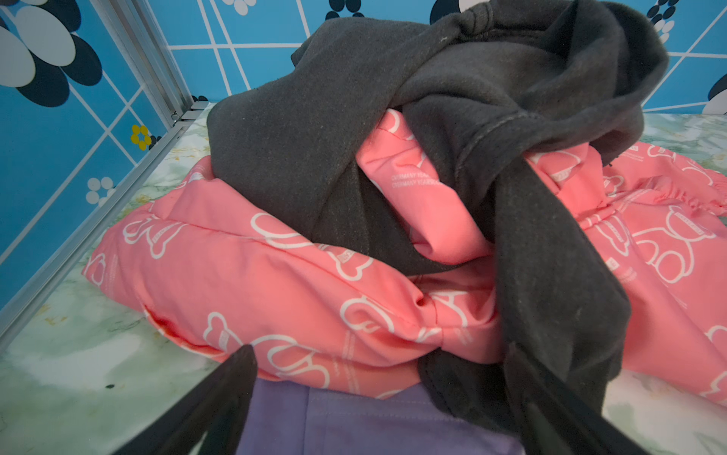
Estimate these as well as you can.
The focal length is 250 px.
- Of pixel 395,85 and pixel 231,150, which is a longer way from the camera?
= pixel 231,150
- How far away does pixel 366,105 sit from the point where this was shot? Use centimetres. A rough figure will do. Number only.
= 13
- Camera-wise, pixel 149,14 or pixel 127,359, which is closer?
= pixel 127,359
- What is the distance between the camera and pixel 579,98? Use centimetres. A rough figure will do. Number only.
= 10
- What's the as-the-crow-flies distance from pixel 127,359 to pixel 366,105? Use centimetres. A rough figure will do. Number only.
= 21
